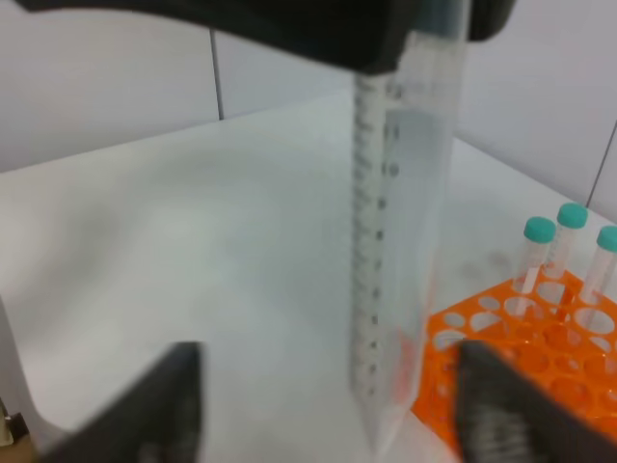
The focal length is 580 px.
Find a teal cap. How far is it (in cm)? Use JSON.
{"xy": [538, 229], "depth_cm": 43.5}
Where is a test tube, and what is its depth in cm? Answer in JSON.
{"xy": [573, 214], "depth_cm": 45.2}
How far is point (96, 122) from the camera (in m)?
0.763
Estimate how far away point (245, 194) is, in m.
0.687
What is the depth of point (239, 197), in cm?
68.0
